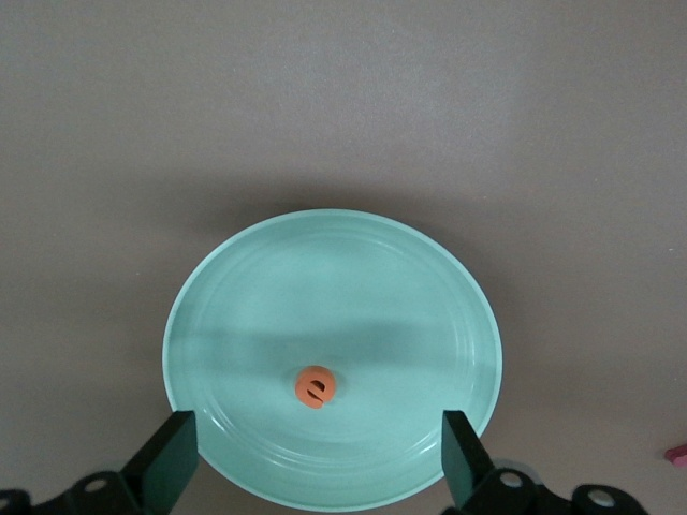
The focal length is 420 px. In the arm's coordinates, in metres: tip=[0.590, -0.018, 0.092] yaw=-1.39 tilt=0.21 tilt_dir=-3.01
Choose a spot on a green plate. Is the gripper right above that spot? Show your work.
Green plate: pixel (334, 279)
Where the gripper would land: (331, 317)
Error right in the picture ≈ 0.003 m
Error up in the picture ≈ 0.025 m
Picture right, in the arm's axes = (cos(yaw), sin(yaw)) = (cos(-1.39), sin(-1.39)) = (0.180, -0.984)
Picture up, in the arm's axes = (-sin(yaw), cos(yaw)) = (0.984, 0.180)
Move = error right · picture right + error up · picture up = 0.003 · (0.180, -0.984) + 0.025 · (0.984, 0.180) = (0.025, 0.002) m
Goal = tip + move = (0.590, -0.018) + (0.025, 0.002) = (0.615, -0.016) m
Length of the move = √(0.025² + 0.002²) = 0.025 m
Lined up (within 0.02 m)? 0.025 ≥ 0.02, so no
